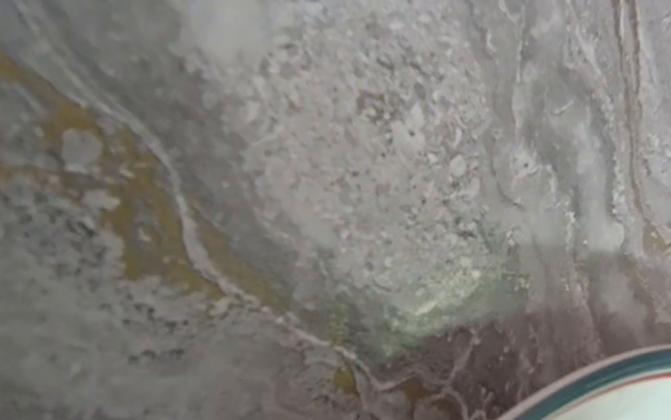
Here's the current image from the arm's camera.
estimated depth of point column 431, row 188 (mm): 111
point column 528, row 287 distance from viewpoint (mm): 118
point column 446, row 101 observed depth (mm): 112
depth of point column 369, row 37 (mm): 108
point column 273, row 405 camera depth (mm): 103
